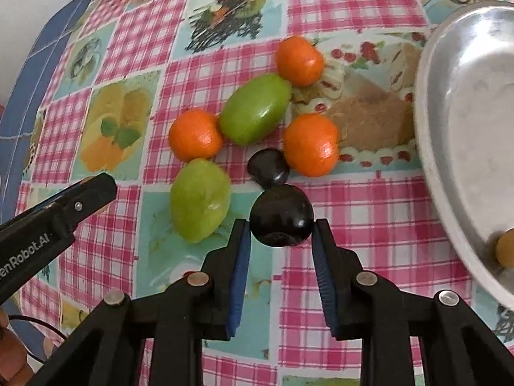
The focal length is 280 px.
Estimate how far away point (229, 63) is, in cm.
22.5
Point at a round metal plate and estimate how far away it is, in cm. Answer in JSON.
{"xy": [510, 114], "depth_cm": 14.8}
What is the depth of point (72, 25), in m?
0.390
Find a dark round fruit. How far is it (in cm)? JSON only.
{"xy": [283, 213], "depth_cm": 11.3}
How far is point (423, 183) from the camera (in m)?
0.155
